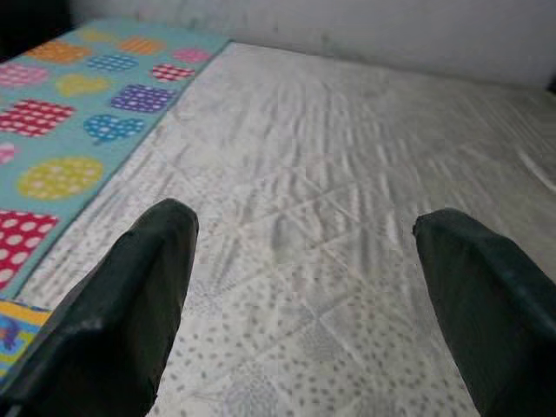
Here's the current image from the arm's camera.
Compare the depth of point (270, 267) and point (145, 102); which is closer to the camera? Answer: point (270, 267)
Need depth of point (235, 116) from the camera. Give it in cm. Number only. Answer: 83.2
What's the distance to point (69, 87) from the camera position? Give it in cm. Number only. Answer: 84.2
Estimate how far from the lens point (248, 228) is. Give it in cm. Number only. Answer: 55.6
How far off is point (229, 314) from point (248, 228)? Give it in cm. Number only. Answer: 15.5
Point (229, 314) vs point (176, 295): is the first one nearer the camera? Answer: no
